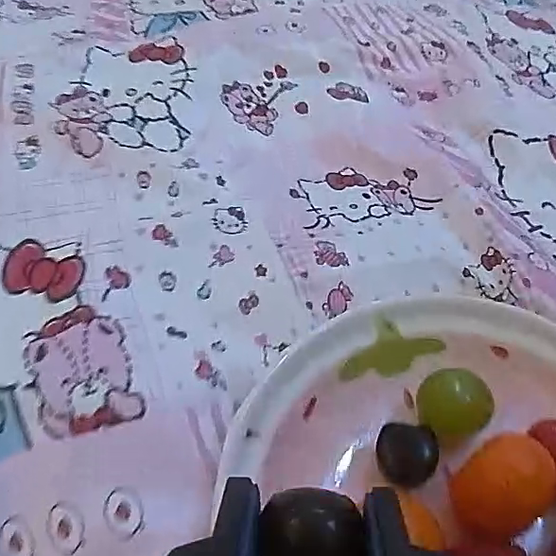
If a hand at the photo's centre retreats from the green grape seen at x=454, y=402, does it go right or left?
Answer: left
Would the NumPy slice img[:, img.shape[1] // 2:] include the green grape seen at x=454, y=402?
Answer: yes
